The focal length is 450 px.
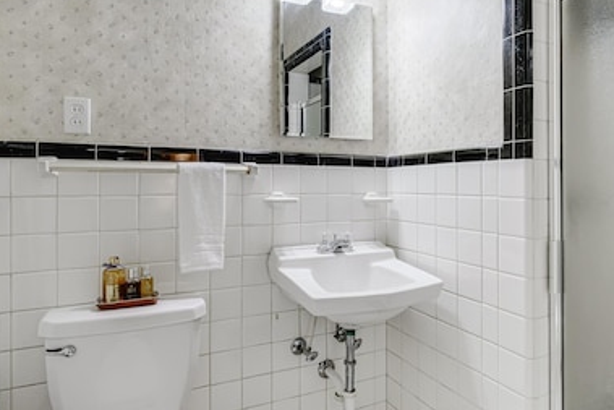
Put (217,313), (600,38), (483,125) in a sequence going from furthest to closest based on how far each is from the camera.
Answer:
(217,313) > (483,125) > (600,38)

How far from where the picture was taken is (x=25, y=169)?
4.90ft

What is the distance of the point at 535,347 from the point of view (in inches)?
50.9

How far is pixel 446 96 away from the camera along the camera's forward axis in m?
1.61

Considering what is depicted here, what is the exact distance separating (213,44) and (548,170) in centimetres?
124

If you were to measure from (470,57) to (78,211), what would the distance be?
1.40 meters

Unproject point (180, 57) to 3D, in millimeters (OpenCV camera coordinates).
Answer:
(-442, -529, 1650)

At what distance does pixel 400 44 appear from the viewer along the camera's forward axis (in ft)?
6.18

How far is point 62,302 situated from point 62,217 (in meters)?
0.27

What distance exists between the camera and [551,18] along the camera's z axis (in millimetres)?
1293

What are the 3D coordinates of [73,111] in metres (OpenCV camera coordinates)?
(-0.74, -0.31, 1.52)

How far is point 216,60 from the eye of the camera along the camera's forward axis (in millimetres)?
1697

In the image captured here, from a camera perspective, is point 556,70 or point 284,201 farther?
point 284,201

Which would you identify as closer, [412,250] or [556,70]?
[556,70]

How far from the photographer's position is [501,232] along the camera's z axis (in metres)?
1.37

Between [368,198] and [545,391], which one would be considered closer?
[545,391]

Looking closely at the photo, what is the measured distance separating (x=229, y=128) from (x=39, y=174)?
621 mm

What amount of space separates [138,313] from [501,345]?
1123 mm

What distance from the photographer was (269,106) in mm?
1772

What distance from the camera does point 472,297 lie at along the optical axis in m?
1.49

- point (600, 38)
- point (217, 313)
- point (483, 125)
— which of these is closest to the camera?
point (600, 38)

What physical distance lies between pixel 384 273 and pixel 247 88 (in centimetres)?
89

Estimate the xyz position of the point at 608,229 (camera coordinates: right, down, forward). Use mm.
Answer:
(834, 67, 1170)
